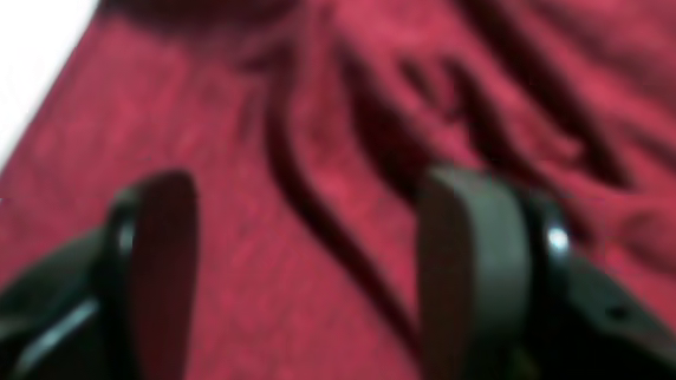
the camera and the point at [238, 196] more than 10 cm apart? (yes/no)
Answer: Yes.
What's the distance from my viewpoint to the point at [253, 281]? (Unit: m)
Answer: 0.18
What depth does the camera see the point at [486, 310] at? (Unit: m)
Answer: 0.09
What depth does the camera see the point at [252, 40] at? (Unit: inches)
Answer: 8
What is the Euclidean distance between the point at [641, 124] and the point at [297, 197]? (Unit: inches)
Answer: 6
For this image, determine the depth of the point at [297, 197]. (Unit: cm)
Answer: 19
